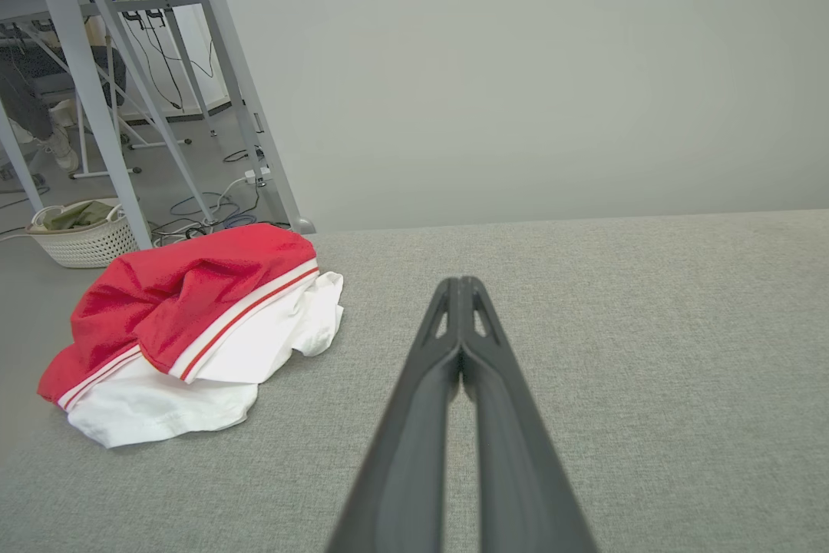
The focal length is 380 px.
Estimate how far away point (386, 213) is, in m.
0.735
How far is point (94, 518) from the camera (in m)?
0.218
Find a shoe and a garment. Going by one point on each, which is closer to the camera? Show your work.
Shoe: at (57, 144), depth ≈ 182.6 cm
Garment: at (196, 312), depth ≈ 28.7 cm
Compare the depths: 28.7 < 182.6
Closer: garment
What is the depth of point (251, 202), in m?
1.441
